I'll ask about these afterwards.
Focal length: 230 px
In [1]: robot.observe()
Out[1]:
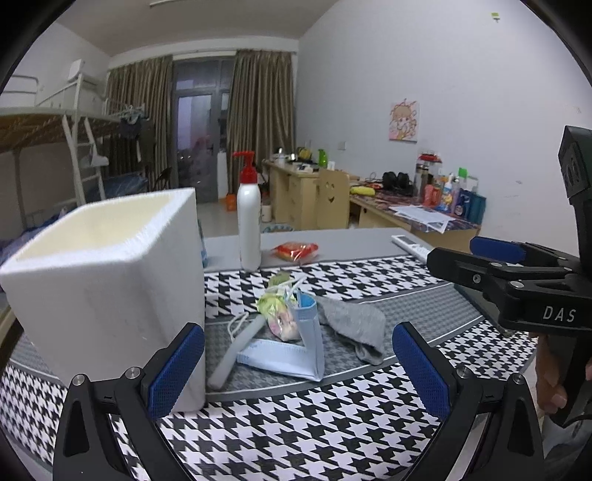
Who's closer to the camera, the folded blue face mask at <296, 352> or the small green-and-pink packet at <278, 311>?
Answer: folded blue face mask
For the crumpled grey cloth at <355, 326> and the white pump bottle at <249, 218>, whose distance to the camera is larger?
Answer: white pump bottle
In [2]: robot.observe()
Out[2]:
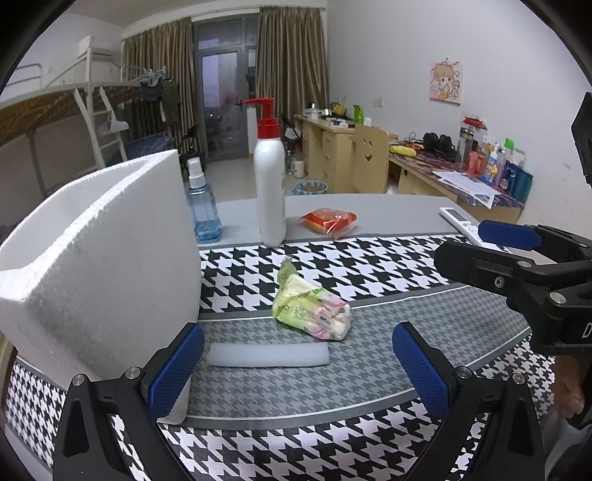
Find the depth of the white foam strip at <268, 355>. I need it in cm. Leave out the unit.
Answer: 18.3
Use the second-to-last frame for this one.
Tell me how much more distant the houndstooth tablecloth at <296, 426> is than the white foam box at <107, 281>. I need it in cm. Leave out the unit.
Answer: 7.5
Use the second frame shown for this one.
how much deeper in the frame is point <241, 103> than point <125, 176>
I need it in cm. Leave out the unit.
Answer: 274.4
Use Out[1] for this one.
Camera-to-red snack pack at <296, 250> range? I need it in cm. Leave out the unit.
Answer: 41.9
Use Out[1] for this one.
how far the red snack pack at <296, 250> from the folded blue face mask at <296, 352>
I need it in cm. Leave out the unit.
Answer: 22.0
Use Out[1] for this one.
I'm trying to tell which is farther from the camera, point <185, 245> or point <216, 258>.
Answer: point <216, 258>
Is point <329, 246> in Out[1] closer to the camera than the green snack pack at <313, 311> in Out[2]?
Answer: no
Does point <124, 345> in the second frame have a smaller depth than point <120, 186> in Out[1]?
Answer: yes
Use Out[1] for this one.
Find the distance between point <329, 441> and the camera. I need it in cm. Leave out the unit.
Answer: 14.6
